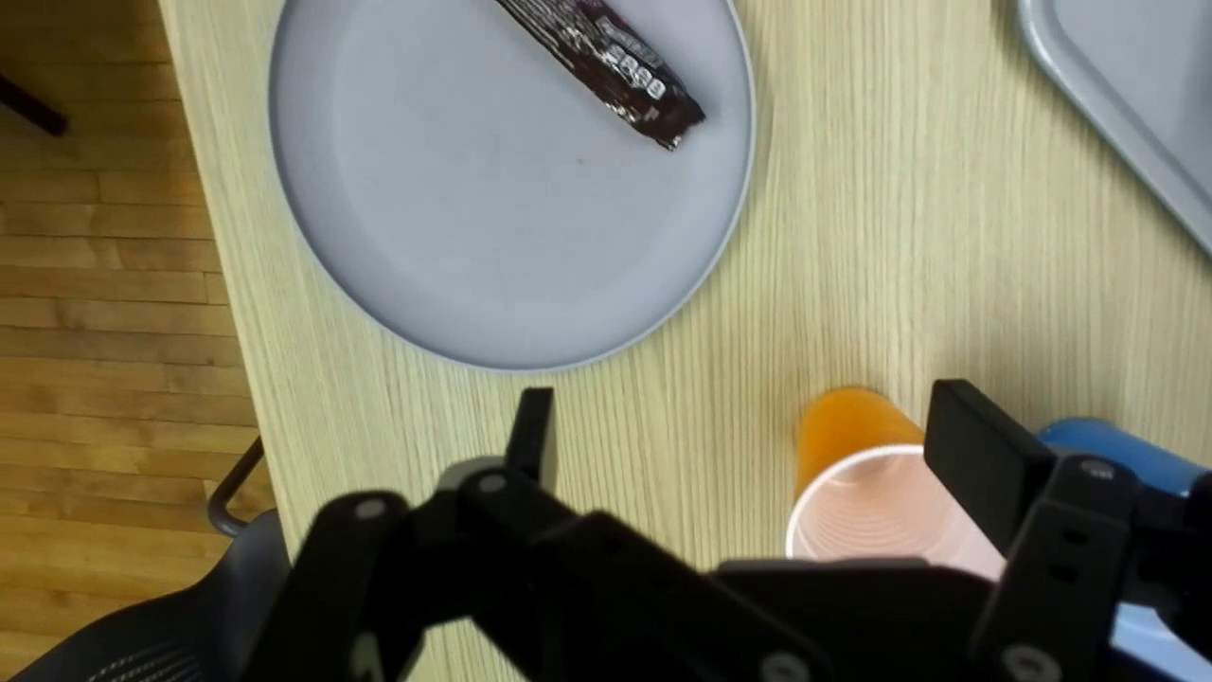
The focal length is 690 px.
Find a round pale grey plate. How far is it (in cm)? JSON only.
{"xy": [511, 228], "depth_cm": 39.1}
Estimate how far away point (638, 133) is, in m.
0.37
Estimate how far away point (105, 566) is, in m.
1.60
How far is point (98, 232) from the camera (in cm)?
139.6
